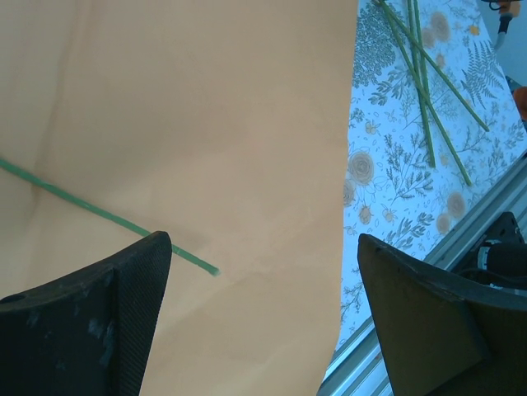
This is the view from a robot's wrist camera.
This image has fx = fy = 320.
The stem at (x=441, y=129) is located 42 cm from the end effector's fingertips.
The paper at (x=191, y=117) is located 18 cm from the end effector's fingertips.
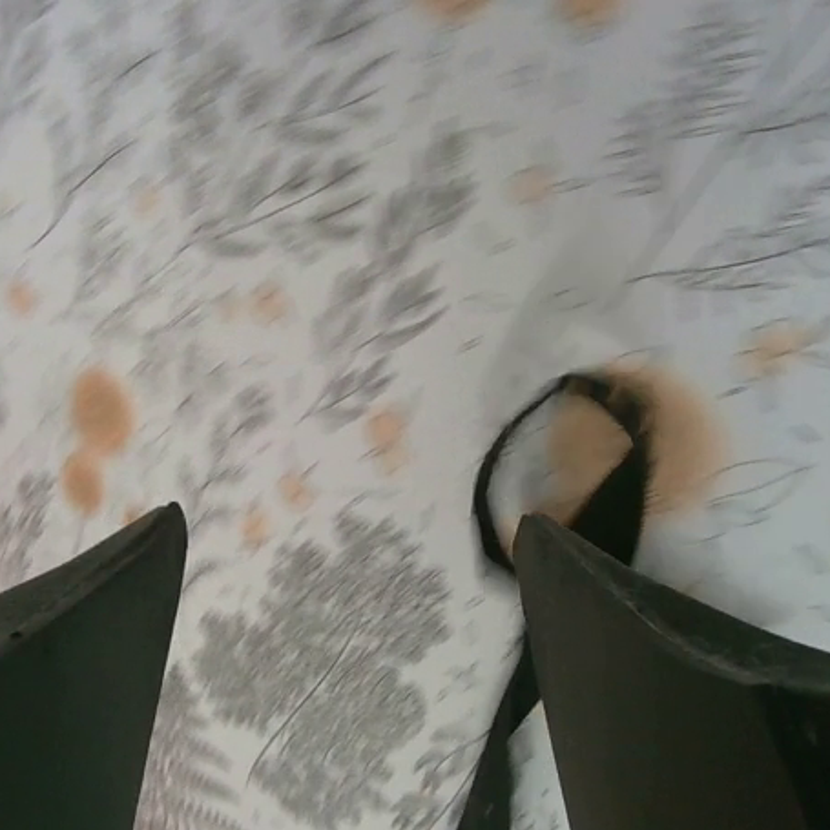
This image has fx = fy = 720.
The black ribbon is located 10 cm from the end effector's fingertips.
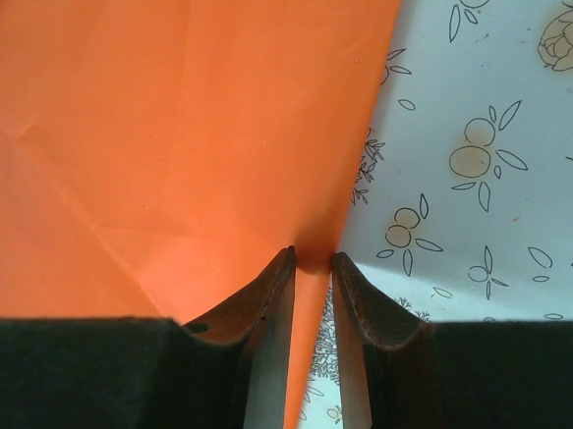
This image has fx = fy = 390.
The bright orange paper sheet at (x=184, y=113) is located 8 cm from the end effector's fingertips.
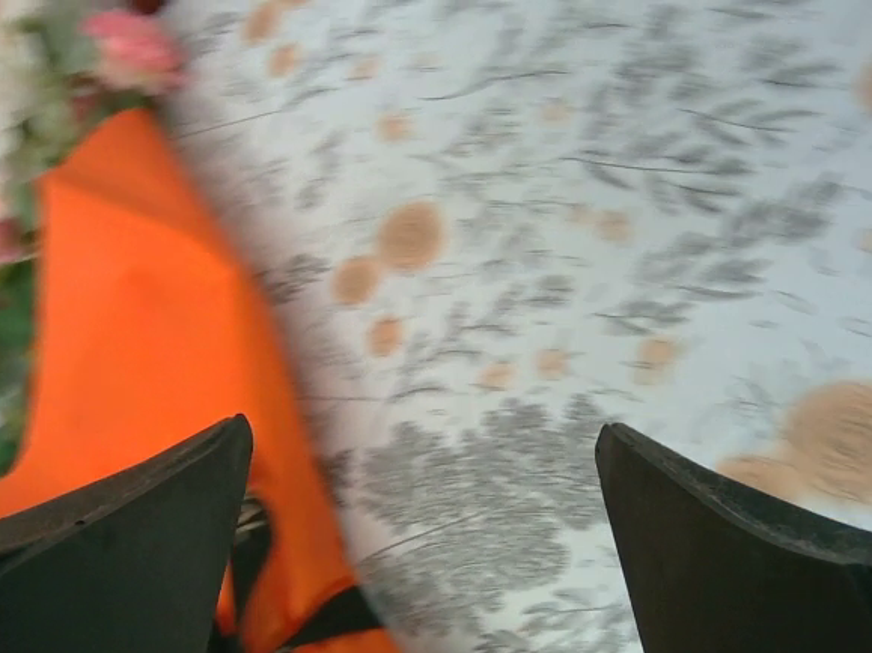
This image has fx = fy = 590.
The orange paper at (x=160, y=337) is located 24 cm from the end effector's fingertips.
